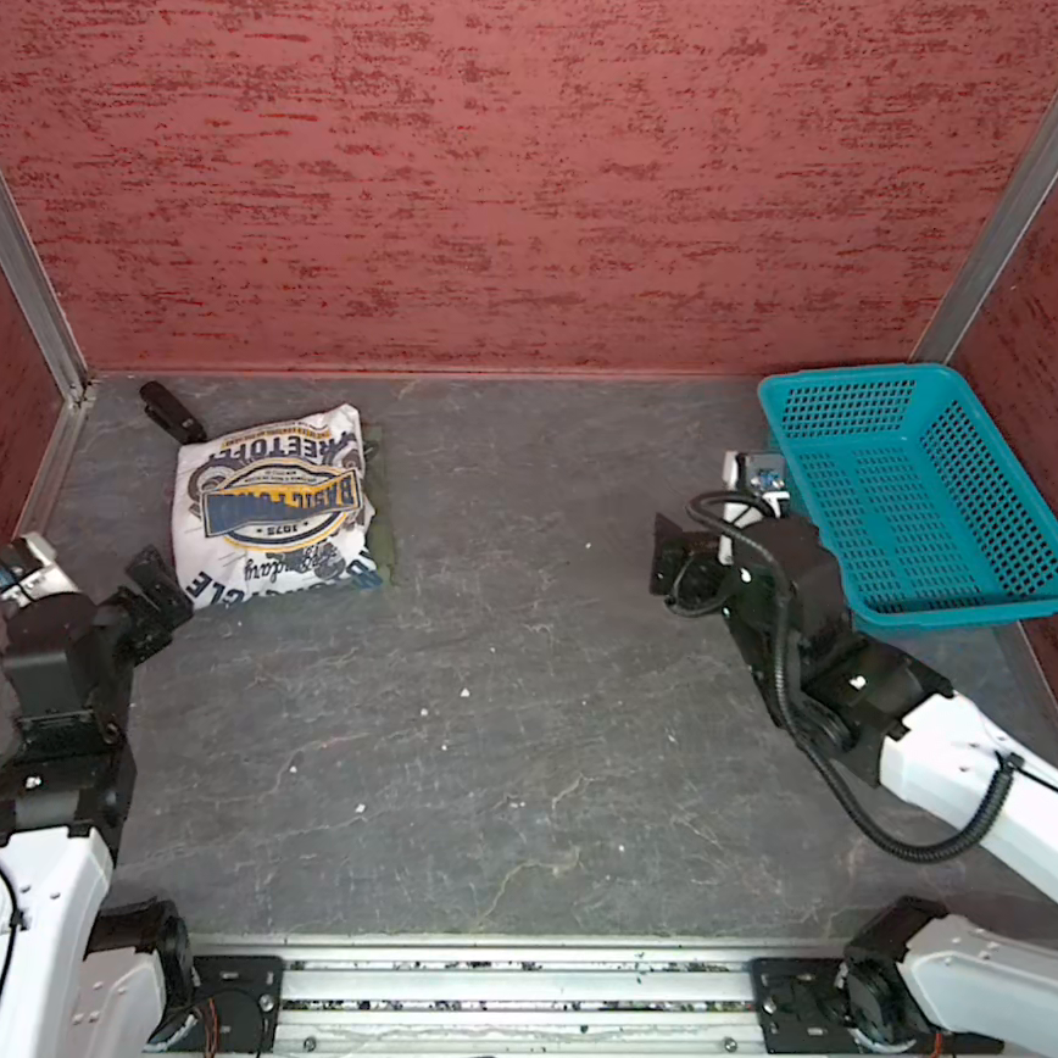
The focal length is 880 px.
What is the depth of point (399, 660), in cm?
96.6
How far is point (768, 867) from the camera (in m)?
0.836
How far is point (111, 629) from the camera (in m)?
0.705
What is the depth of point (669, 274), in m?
1.137
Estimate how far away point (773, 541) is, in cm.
61.3
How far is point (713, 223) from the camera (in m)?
1.076
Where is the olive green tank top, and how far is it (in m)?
(372, 439), 1.132 m
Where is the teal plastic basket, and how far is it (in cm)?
(901, 473), 114.2 cm
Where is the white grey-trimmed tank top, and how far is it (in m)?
(262, 507), 0.995 m
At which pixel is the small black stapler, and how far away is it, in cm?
(160, 406), 116.3 cm
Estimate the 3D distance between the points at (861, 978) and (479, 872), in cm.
32.8
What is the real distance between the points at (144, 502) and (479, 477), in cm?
42.1
